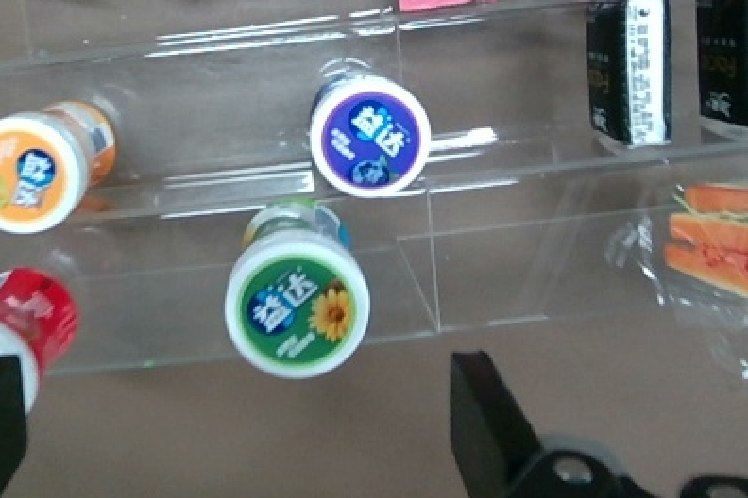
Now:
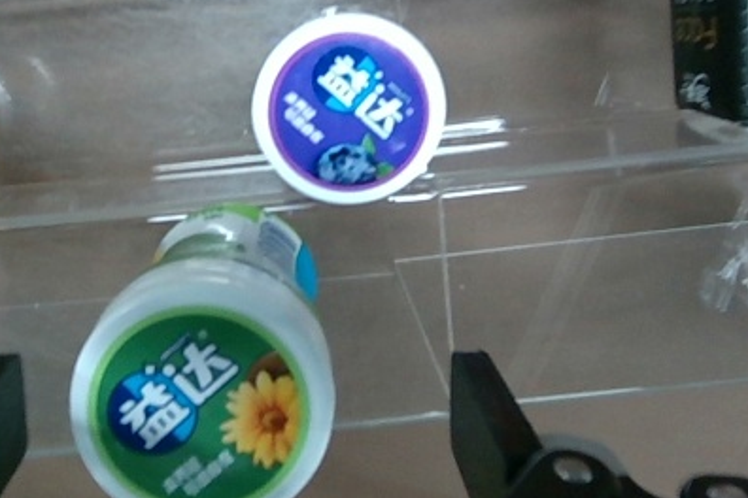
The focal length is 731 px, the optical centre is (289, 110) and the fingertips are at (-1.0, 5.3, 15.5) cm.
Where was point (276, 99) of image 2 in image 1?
[326, 132]
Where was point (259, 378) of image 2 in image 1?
[329, 292]
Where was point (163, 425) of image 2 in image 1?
[277, 318]
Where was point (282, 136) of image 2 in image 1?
[329, 155]
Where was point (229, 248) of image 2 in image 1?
[301, 224]
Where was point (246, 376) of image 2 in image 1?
[322, 291]
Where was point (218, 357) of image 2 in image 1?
[307, 281]
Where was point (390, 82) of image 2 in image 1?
[396, 122]
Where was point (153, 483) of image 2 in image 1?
[271, 351]
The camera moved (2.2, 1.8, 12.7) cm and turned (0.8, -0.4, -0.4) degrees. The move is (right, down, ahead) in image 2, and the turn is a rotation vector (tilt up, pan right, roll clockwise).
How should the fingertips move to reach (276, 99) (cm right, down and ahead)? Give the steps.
Match in image 1: (326, 132)
Lens distortion: small
Without the rotation = (326, 132) rotated by (-0.8, 0.4, 0.4) degrees = (331, 143)
Parallax in x = 331 - 276 = 55 px
Pixels from centre = 331 - 289 = 42 px
Depth = (focal length × move right - pixels from centre × move ahead) / parallax = (731 × 2.2 - 42 × 12.7) / 55 = (1608.2 - 533.4) / 55 = 1074.8 / 55 = 19.5 cm
Right of the camera = (x - centre x) × depth / focal length = (276 - 289) × 19.5 / 731 = -0.3 cm
Down from the camera = (y - centre y) × depth / focal length = (99 - 110) × 19.5 / 731 = -0.3 cm
From the fingertips = (right, down, depth) - fingertips = (-0.3, -0.3, 19.5) - (-1.0, 5.3, 15.5) = (0.7, -5.6, 4.0) cm
Between the fingers? no
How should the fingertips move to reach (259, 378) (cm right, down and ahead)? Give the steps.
Match in image 1: (329, 292)
Lens distortion: small
Without the rotation = (329, 292) rotated by (-0.8, 0.4, 0.4) degrees = (333, 303)
Parallax in y = 303 - 378 = -75 px
Pixels from centre = 303 - 110 = 193 px
Depth = (focal length × move down - pixels from centre × move ahead) / parallax = (731 × 1.8 - 193 × 12.7) / (-75) = (1315.8 - 2451.1) / (-75) = -1135.3 / (-75) = 15.1 cm
Right of the camera = (x - centre x) × depth / focal length = (259 - 289) × 15.1 / 731 = -0.6 cm
Down from the camera = (y - centre y) × depth / focal length = (378 - 110) × 15.1 / 731 = 5.5 cm
From the fingertips = (right, down, depth) - fingertips = (-0.6, 5.5, 15.1) - (-1.0, 5.3, 15.5) = (0.4, 0.2, -0.4) cm
Between the fingers? yes
